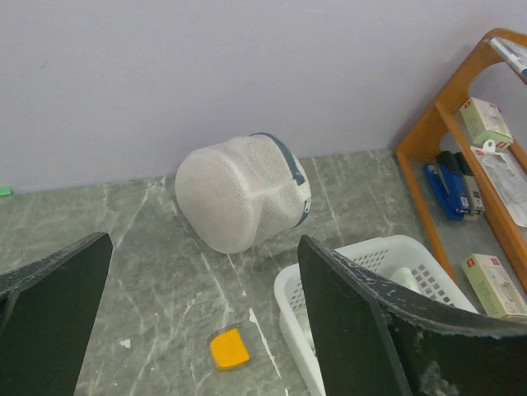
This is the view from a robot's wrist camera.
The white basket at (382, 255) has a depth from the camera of 52.4 centimeters.
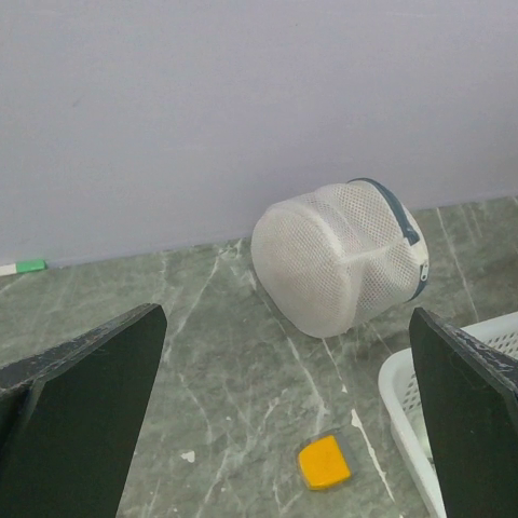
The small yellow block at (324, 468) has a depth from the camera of 44.9 centimeters.
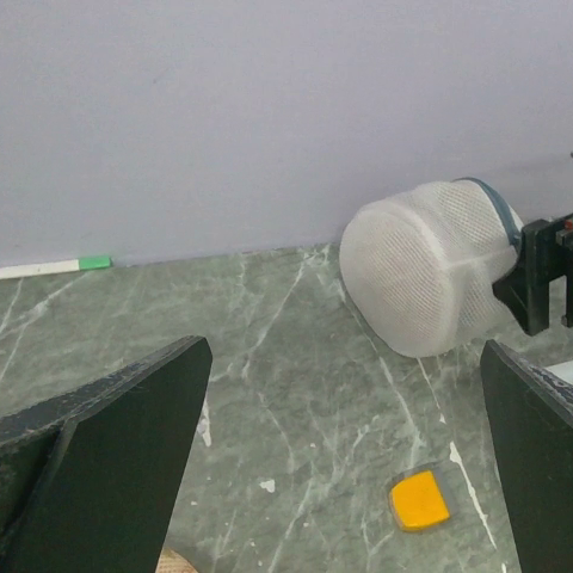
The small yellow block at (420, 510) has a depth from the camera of 44.0 centimeters.
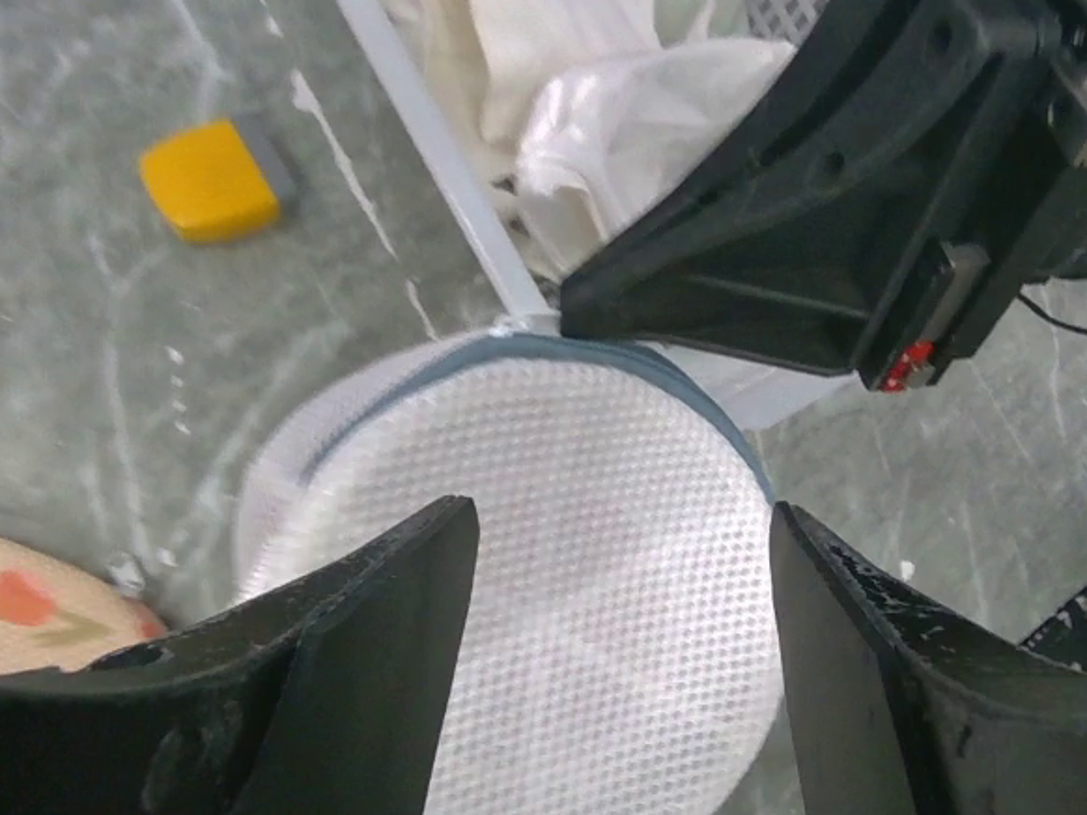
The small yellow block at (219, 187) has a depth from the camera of 33.2 centimeters.
